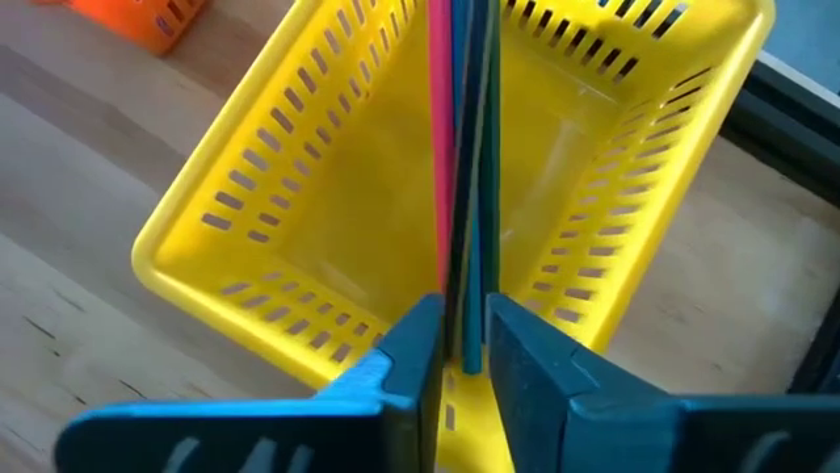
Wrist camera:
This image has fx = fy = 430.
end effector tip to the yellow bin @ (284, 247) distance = 3.3 inches.
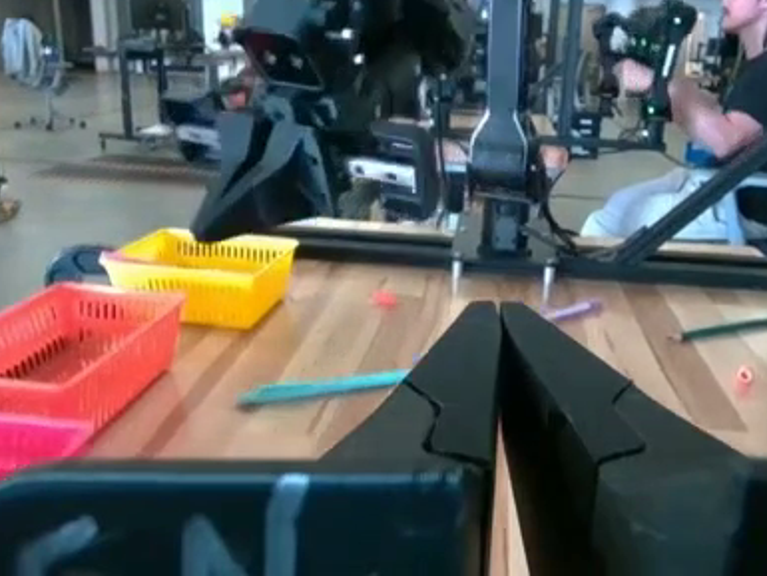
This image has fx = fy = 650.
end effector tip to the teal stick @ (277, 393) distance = 16.2 inches.
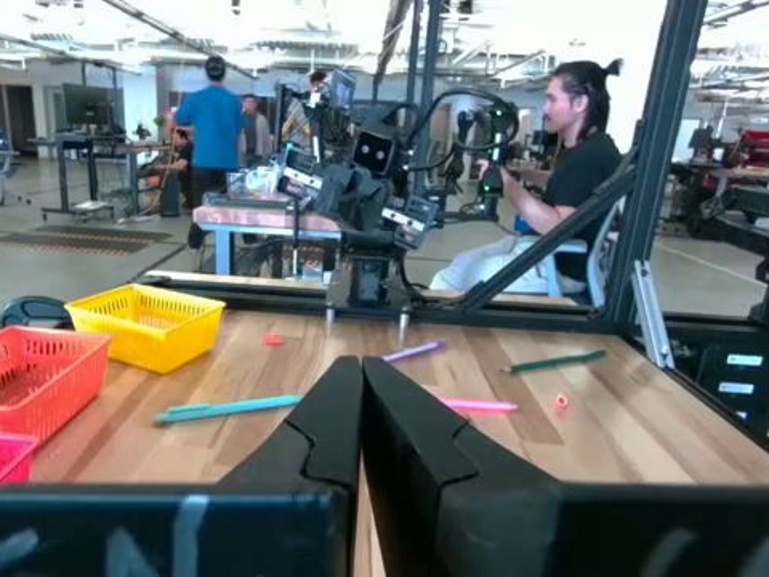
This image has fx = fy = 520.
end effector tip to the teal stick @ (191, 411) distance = 16.0 inches.
